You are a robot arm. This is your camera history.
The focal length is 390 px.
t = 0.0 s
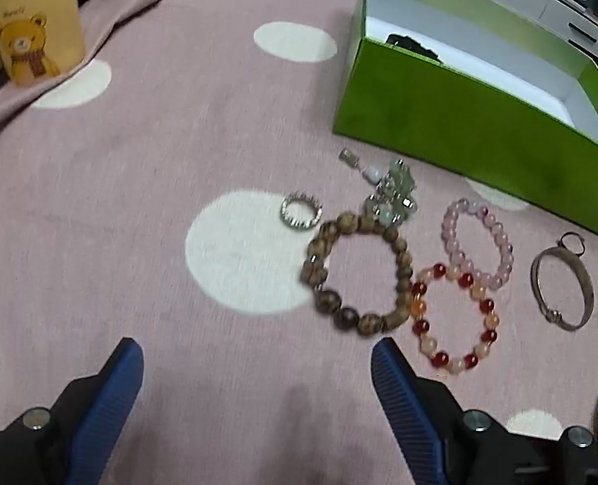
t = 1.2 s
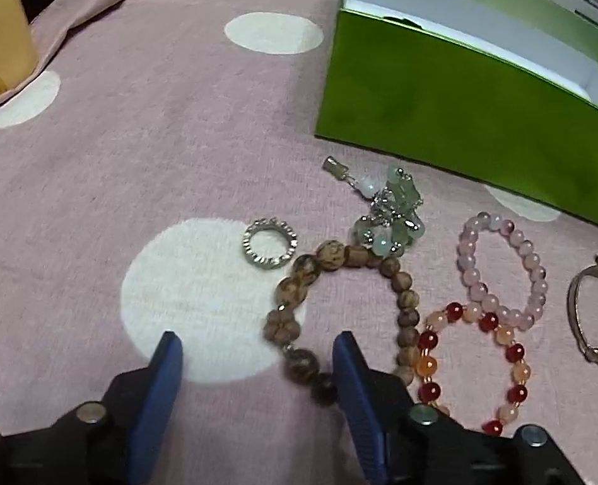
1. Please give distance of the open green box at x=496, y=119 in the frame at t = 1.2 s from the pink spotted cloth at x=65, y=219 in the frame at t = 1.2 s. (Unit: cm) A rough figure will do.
20 centimetres
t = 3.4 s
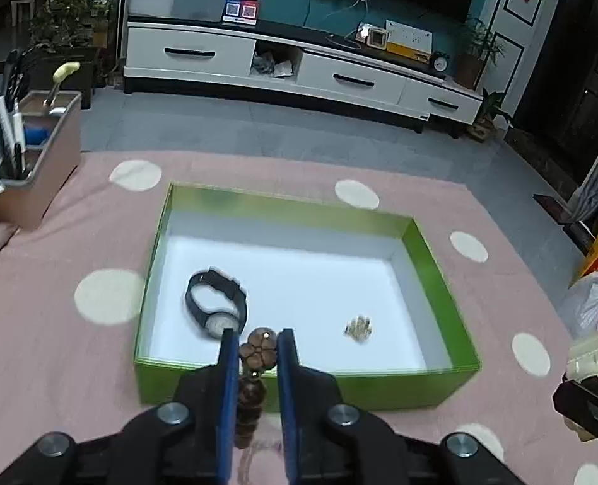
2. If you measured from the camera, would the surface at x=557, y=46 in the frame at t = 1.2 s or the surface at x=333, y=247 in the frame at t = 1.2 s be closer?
the surface at x=333, y=247 in the frame at t = 1.2 s
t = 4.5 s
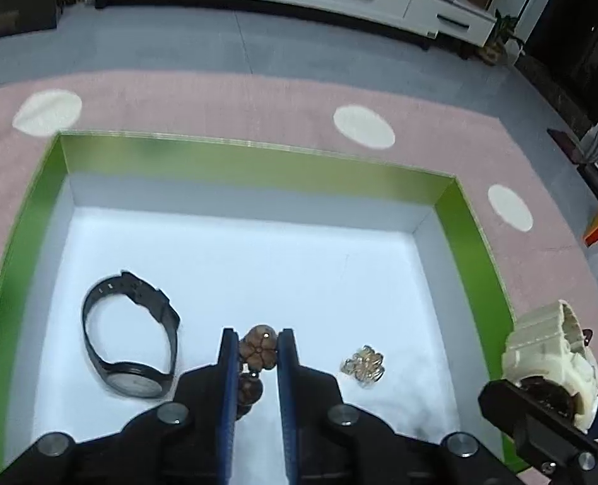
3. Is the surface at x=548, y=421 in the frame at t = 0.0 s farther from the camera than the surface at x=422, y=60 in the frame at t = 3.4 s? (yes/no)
no
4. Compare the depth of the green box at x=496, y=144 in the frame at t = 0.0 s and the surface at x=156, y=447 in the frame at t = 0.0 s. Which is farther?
the green box at x=496, y=144 in the frame at t = 0.0 s
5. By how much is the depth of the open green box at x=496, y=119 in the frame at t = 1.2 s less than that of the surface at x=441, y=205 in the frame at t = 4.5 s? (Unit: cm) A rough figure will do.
12 centimetres
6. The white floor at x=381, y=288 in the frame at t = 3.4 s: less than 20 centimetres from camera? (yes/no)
no
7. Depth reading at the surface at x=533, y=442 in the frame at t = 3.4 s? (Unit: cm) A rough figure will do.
32 centimetres
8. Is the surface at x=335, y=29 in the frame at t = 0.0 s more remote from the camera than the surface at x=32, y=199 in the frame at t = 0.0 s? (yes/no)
yes
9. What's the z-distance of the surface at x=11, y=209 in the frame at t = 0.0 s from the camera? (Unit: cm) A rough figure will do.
17 centimetres
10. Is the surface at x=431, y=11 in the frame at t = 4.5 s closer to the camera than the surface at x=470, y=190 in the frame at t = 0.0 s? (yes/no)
no
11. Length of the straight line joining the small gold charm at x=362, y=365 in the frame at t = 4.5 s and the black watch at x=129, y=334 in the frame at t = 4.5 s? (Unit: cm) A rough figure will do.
14 centimetres
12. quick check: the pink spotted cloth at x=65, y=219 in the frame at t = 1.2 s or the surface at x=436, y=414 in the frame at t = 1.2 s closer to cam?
the surface at x=436, y=414 in the frame at t = 1.2 s
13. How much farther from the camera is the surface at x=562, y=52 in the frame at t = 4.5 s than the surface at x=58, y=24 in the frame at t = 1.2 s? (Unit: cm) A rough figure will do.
189 centimetres
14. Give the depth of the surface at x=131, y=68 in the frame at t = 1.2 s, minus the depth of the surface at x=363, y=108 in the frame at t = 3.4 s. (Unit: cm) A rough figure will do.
-182 centimetres
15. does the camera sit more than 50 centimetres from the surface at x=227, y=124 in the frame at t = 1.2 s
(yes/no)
no
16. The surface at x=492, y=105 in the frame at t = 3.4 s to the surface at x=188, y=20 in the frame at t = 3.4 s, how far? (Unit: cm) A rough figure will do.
205 centimetres
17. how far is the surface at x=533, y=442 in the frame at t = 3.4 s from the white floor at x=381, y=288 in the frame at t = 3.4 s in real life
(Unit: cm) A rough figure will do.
26 centimetres
